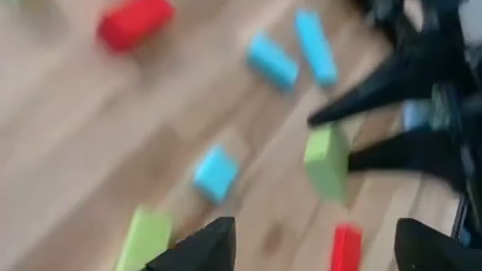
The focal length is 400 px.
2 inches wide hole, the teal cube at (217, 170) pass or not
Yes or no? Yes
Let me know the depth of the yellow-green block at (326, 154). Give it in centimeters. ~23.1 centimeters
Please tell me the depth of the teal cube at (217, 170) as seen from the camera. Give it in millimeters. ~350 millimeters
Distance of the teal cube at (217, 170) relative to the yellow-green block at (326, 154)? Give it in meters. ~0.146 meters
